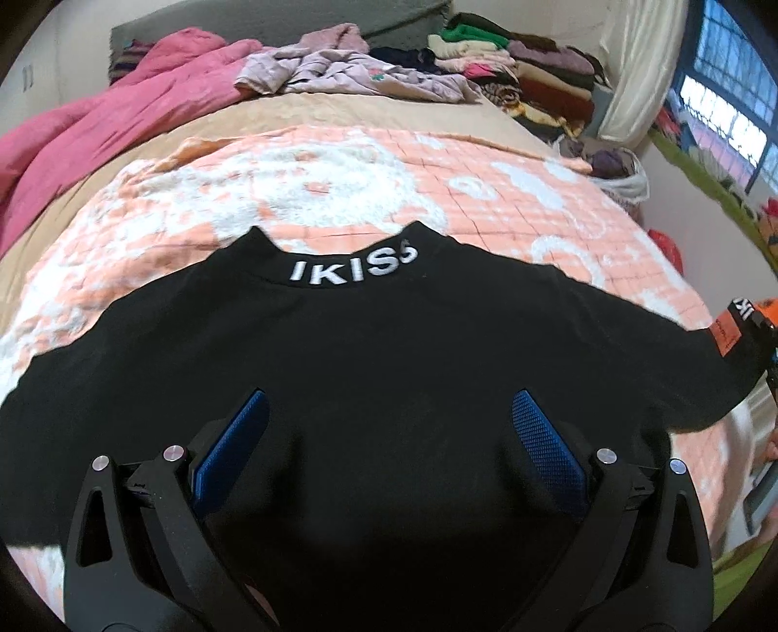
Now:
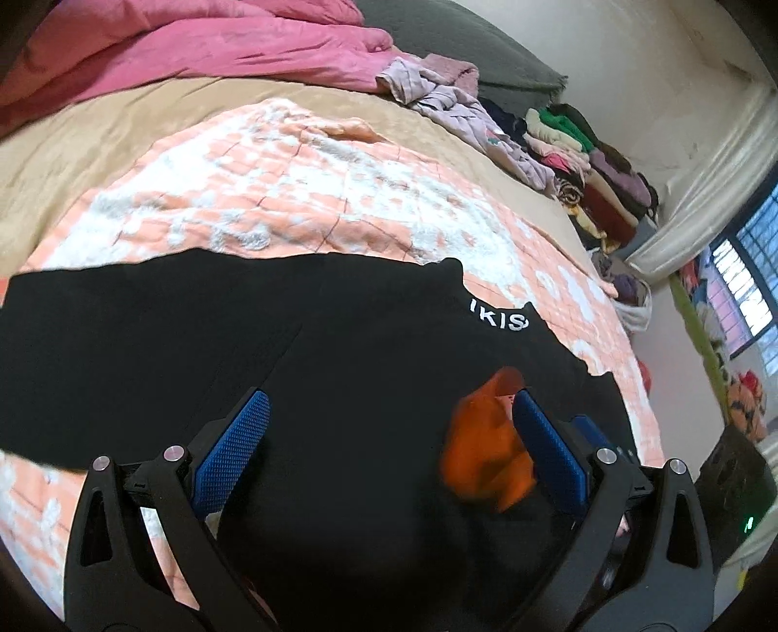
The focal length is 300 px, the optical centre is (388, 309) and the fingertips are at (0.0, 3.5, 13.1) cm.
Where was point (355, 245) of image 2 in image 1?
[152, 276]
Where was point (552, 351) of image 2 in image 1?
[477, 276]
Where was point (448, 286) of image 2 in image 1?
[242, 269]
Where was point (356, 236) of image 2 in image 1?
[149, 267]
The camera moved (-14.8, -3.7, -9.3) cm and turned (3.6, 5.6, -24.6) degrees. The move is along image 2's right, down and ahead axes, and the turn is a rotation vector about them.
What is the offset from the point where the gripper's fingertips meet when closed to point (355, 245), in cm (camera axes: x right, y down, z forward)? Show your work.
Same point in image 1: (152, 276)
Lens distortion: too large to triangulate
Depth ~ 25.9 cm
Right of the camera = (x - centre x) * depth / focal length = (355 - 388) * 25.9 / 300 = -2.8 cm
Down from the camera = (y - centre y) * depth / focal length = (245 - 309) * 25.9 / 300 = -5.5 cm
From the fingertips = (right, down, depth) - fingertips = (-2.8, -5.5, 25.9) - (0.0, 3.5, 13.1) = (-2.8, -9.0, 12.8) cm
Between the fingers? no
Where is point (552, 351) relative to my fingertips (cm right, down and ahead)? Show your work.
Same point in image 1: (477, 276)
Lens distortion: too large to triangulate
Depth ~ 31.4 cm
Right of the camera ~ 19.2 cm
Down from the camera ~ 4.9 cm
From the fingertips = (right, down, depth) - fingertips = (19.2, 4.9, 31.4) - (0.0, 3.5, 13.1) = (19.2, 1.4, 18.3) cm
Between the fingers? no
